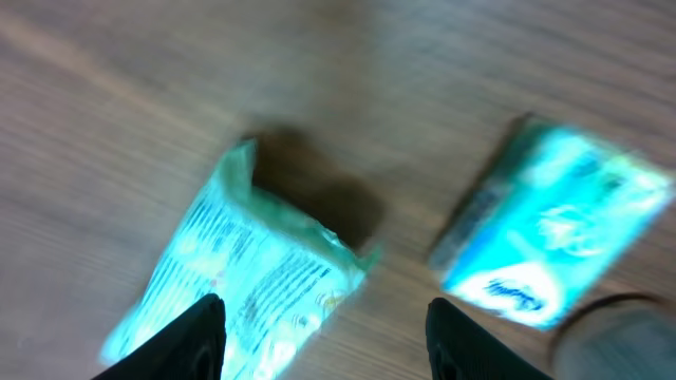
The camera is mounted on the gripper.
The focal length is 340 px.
Q: What's the depth of the spot at pixel (145,203) in this frame?
A: 6.0 inches
Q: So how far away from us is the spot at pixel (357,335) in this picture?
A: 7.0 inches
Q: How far is the spot at pixel (633,216) from where the picture was taken?
A: 4.9 inches
Q: Please report the distance between the lens and the spot at pixel (613,58).
A: 5.0 inches
Q: What distance separates the spot at pixel (223,228) from the camera?
A: 4.8 inches
Q: I need to know if the spot at pixel (112,83) is closer than 10 inches to the camera.
A: yes
Q: The spot at pixel (147,121) — depth?
A: 5.4 inches
